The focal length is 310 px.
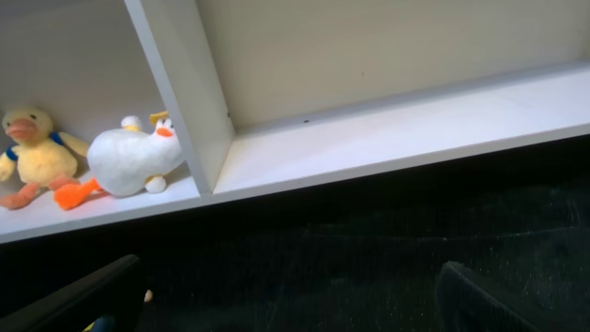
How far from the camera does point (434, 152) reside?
0.999 feet

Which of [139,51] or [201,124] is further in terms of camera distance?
[139,51]

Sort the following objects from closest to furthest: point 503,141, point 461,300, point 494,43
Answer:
point 461,300 < point 503,141 < point 494,43

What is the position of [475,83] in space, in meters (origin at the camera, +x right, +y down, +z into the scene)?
(0.266, -0.121, 0.455)

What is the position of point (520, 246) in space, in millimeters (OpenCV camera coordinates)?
(216, 77, 294)

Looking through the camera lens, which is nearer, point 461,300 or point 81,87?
point 461,300

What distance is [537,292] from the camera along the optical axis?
0.25m

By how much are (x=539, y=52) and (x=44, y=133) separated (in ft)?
2.38

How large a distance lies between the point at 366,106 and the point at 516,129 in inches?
7.71

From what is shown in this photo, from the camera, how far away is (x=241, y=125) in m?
0.48

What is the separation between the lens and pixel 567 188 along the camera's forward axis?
1.142 feet

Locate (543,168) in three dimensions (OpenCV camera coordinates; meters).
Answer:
(0.310, 0.003, 0.384)

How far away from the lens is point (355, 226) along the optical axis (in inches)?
14.24

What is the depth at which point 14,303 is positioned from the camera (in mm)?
368

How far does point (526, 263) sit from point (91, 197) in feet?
1.55

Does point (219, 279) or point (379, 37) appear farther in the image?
point (379, 37)

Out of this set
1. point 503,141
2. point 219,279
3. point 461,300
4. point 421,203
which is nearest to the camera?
point 461,300

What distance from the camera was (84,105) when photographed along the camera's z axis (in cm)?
44.1

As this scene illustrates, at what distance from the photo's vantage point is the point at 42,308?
64 mm

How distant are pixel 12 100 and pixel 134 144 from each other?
0.26 metres

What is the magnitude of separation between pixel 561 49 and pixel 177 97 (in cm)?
54.7

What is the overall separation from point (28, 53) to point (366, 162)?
0.47 metres

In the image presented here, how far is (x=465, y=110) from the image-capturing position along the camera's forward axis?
0.38 meters
